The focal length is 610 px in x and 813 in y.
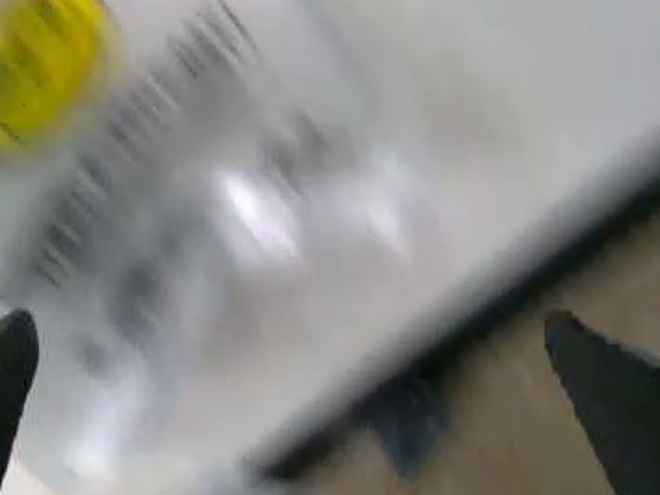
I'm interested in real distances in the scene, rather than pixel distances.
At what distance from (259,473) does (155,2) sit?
0.383 meters

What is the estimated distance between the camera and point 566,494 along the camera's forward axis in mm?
440

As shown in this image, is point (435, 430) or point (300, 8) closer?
point (300, 8)

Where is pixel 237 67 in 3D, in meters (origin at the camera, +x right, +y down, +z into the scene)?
(-0.046, -0.065, 0.296)

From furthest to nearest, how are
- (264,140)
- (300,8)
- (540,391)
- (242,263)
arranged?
(540,391)
(242,263)
(264,140)
(300,8)

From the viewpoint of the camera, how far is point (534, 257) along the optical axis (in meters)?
0.485

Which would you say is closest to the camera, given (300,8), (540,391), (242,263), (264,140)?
(300,8)

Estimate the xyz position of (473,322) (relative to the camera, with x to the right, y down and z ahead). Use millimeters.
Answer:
(112, 46, 508)

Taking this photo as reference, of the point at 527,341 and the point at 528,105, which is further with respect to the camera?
the point at 527,341

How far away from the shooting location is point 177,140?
352 millimetres

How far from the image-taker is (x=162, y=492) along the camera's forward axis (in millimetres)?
563

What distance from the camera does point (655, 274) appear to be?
471mm

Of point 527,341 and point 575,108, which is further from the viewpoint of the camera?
point 527,341

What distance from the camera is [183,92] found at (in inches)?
12.63

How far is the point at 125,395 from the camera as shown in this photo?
416mm

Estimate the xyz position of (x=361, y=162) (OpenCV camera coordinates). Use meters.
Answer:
(0.015, -0.034, 0.340)

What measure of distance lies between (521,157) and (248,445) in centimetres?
29.3

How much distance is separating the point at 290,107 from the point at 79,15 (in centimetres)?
11.3

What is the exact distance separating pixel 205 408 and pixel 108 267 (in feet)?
0.539

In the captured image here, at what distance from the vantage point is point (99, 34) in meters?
0.304

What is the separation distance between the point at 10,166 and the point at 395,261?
10.81 inches

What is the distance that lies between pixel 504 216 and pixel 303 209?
174 millimetres

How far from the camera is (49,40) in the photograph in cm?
31.3
